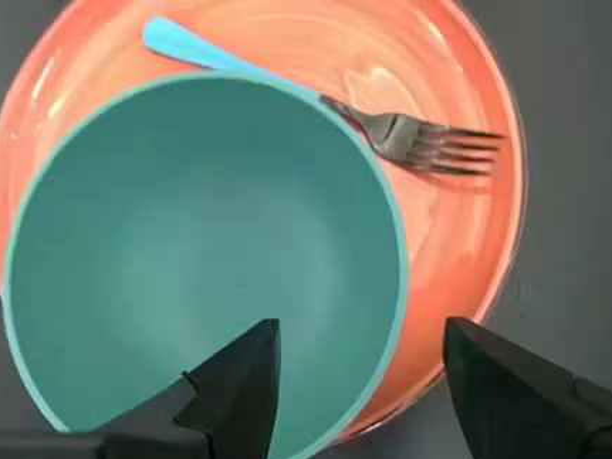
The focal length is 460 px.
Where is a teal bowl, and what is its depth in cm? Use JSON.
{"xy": [209, 219], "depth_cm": 21.9}
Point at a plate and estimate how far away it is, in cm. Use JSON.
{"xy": [392, 54], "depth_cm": 22.6}
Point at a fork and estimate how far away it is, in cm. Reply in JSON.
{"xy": [426, 147], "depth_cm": 22.2}
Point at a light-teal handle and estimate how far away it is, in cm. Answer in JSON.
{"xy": [171, 40], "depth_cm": 24.3}
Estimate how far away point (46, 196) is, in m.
0.17
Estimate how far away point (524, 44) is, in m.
0.24
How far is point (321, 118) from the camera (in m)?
0.17
